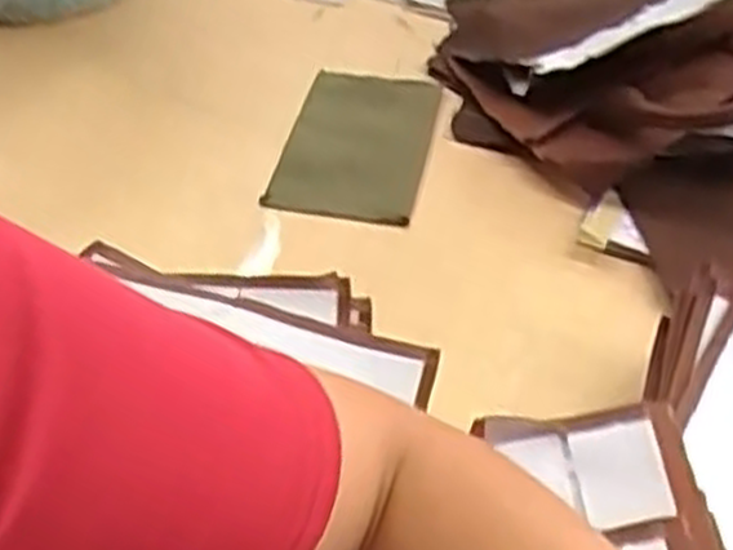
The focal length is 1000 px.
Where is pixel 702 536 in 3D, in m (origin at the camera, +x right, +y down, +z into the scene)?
(0.117, 0.091, 0.349)

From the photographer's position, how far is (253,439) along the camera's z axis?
0.26 meters

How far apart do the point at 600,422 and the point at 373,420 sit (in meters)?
0.12

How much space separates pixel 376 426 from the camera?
0.31 metres

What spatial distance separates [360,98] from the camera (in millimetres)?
838

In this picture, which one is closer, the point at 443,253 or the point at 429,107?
the point at 443,253

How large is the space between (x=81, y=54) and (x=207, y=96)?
0.12 meters

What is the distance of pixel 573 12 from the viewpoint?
2.941 feet

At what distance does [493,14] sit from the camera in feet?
3.09

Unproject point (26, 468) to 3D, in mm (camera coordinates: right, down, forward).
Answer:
(-74, 42, 219)

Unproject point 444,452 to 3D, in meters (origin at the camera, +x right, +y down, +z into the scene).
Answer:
(0.024, 0.053, 0.301)

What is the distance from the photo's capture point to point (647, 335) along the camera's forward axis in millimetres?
629

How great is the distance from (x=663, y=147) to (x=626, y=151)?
27 mm

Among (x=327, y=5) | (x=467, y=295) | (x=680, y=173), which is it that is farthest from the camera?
(x=327, y=5)

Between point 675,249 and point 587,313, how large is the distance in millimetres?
110

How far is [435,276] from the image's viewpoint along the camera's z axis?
69.1 centimetres

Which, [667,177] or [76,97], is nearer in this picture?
[667,177]

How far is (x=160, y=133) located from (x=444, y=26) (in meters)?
0.28

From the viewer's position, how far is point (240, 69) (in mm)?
898

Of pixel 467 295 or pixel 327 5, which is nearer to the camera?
pixel 467 295

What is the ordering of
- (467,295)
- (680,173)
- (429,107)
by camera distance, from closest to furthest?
(467,295) < (680,173) < (429,107)

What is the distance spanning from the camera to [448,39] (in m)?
0.90

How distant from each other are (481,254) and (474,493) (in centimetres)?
42.7
